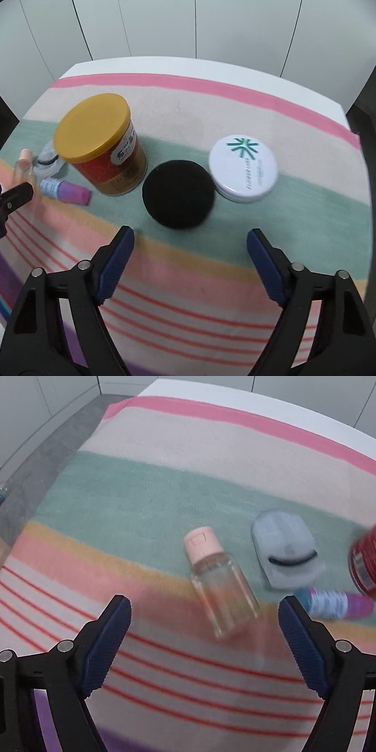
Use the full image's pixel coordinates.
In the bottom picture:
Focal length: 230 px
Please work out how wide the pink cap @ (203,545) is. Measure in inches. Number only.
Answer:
0.7
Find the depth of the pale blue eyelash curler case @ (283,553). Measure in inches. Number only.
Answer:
5.2
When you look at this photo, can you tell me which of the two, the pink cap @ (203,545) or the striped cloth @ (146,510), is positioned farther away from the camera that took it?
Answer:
striped cloth
